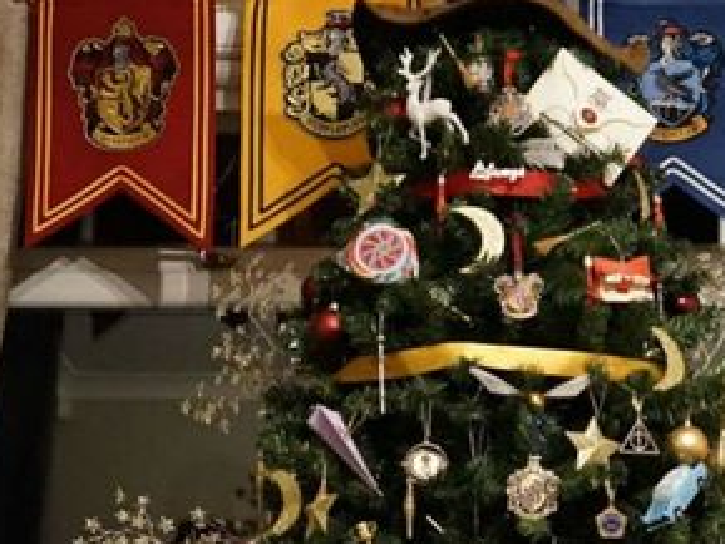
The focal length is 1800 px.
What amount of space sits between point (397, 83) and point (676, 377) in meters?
0.64

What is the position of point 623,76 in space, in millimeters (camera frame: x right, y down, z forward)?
(436, -327, 2987)

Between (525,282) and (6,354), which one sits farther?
(6,354)

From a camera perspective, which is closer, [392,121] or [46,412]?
[392,121]

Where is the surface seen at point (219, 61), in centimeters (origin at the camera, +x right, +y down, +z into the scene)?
(-27, -39, 339)

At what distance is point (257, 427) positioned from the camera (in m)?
3.38

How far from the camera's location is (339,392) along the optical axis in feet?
8.63

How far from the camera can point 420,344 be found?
257 centimetres

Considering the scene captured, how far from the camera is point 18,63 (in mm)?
3280

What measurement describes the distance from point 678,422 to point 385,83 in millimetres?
724

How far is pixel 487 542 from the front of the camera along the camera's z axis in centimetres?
248

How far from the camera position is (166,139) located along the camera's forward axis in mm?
3278

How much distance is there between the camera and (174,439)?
3407 mm

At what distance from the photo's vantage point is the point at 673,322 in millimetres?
2616

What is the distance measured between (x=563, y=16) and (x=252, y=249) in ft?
2.92

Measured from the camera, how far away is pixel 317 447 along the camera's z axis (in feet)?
8.48

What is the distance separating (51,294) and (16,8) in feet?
1.73

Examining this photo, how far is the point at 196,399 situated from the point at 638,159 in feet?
3.39

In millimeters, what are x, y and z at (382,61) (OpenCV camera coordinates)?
(32, -335, 2869)

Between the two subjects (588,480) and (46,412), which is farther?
(46,412)

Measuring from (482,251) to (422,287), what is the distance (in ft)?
0.33
